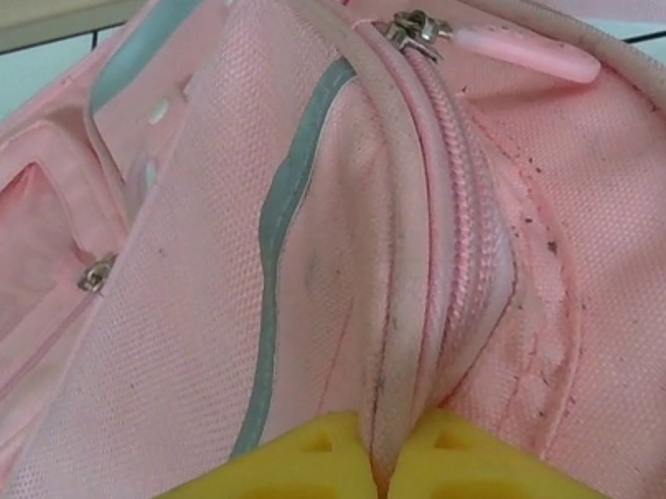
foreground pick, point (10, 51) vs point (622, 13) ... point (622, 13)
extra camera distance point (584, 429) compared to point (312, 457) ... 28mm
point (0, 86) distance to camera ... 453mm
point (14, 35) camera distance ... 468mm
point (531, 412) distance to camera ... 109mm
